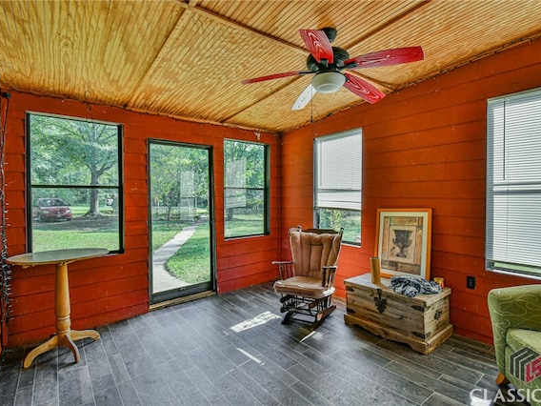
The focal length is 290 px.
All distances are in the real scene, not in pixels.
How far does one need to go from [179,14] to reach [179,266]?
313 centimetres

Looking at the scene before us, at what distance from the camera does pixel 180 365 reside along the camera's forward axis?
2.56 meters

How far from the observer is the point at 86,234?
11.2ft

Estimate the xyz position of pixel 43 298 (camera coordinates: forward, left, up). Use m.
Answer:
(3.12, 2.38, -1.01)

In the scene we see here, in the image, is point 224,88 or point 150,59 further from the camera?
point 224,88

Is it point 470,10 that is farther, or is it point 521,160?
point 521,160

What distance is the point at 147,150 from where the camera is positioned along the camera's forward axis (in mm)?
3744

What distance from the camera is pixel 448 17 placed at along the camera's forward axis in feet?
6.89

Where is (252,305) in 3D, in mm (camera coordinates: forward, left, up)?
(3891, 231, -1386)

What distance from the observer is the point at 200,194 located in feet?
14.0

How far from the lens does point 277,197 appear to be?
16.8ft

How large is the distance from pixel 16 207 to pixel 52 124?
3.13 ft

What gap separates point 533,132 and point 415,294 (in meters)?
1.76

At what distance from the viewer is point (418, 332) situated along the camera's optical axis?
2.61 m

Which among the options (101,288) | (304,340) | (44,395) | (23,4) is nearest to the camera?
(23,4)

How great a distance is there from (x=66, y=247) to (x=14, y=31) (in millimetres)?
2142

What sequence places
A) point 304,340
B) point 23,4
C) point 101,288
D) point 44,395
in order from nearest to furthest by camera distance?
1. point 23,4
2. point 44,395
3. point 304,340
4. point 101,288

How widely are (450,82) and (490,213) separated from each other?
1395 millimetres

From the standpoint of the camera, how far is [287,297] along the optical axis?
353cm

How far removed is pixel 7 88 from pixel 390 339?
14.9 feet

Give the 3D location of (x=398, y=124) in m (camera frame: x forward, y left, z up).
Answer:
(3.35, -1.53, 0.94)

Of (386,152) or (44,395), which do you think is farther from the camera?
(386,152)

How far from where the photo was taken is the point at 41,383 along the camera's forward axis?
2386mm
